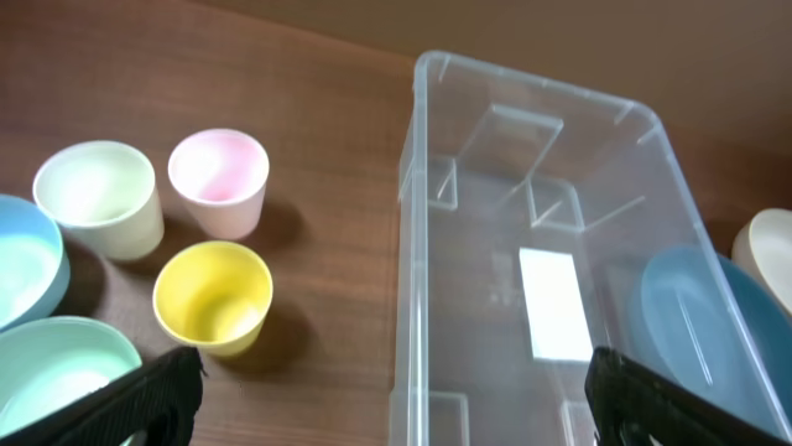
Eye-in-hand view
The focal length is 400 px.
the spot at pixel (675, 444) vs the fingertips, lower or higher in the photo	lower
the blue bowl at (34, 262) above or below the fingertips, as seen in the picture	above
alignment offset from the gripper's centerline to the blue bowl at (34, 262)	30.1 centimeters left, 10.1 centimeters down
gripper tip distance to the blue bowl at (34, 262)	38.1 centimeters
